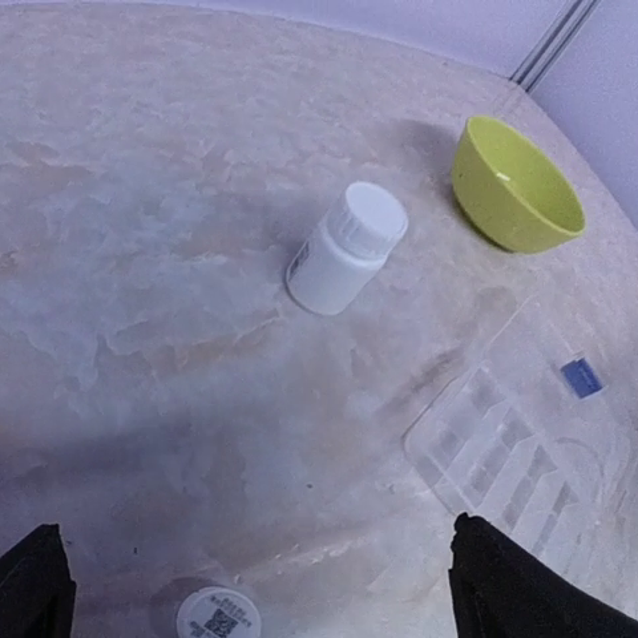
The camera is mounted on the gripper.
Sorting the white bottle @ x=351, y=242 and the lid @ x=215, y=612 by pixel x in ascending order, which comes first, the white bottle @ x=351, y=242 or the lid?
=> The lid
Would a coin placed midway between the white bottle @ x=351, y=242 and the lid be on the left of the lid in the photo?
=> No
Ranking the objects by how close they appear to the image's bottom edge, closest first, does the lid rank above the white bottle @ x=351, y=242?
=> Yes
